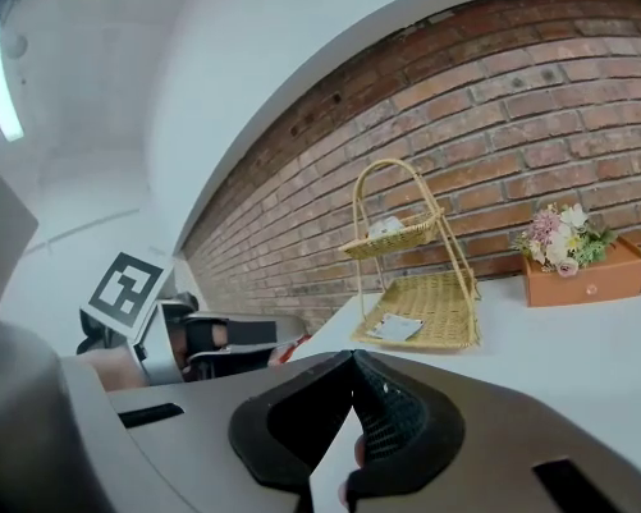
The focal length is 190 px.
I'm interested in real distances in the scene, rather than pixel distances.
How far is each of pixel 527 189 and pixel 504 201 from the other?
0.203ft

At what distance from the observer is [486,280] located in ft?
1.264

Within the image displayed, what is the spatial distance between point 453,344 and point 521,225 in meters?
0.350

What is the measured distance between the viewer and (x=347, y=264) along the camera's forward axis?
667 millimetres

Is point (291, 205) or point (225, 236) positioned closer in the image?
point (291, 205)

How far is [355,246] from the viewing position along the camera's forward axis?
30.3 cm

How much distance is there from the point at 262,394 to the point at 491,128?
0.563m

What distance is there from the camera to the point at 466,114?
11.93 inches

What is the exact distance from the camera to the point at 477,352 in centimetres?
22.7

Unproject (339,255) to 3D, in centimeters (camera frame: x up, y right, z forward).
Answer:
(0.5, 6.7, 67.5)

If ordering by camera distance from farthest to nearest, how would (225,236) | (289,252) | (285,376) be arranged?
(225,236)
(289,252)
(285,376)

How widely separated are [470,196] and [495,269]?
19.8 cm

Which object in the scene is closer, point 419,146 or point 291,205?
point 419,146

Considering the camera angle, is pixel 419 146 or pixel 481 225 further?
pixel 419 146

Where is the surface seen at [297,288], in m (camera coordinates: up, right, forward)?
(-0.149, -0.109, 0.904)

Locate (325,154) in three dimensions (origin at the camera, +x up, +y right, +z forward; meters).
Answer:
(0.327, 0.009, 0.579)

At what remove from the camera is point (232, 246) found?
3.982 ft

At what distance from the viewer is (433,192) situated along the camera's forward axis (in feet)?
1.367

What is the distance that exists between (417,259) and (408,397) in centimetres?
50.3

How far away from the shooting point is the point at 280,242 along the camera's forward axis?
0.867 m

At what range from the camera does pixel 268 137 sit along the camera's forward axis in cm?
71.5

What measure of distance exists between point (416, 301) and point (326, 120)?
591mm

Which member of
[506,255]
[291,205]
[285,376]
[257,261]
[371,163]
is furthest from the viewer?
[257,261]
